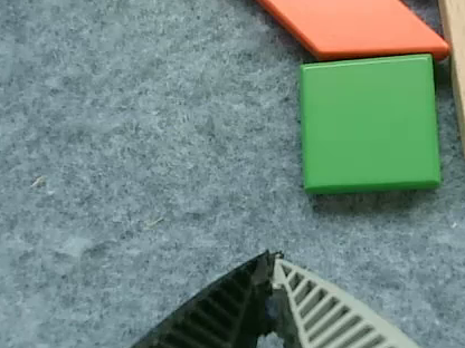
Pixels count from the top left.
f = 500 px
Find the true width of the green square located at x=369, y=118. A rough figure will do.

About 3 centimeters across.

